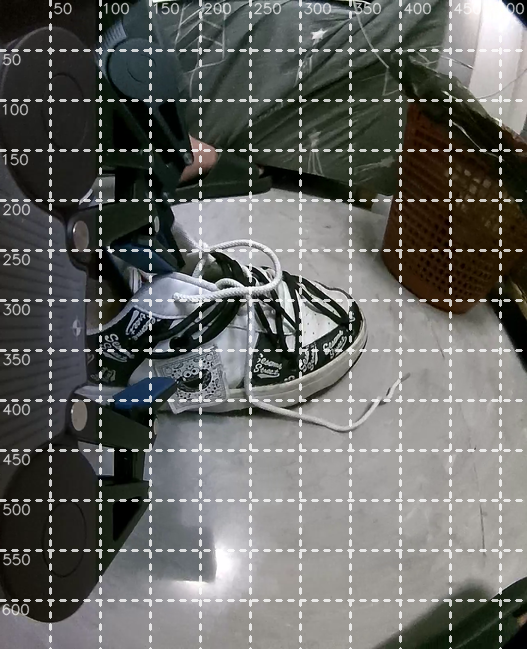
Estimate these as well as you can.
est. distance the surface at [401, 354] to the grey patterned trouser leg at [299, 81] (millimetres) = 442
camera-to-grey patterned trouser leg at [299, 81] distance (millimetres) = 369
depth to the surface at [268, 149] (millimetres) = 489
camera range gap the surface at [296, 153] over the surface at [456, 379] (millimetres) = 213
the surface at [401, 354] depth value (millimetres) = 297
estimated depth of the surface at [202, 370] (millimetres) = 198
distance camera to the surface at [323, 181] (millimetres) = 608
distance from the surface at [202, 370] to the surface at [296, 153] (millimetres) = 474
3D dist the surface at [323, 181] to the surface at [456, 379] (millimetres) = 510
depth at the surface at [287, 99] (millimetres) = 399
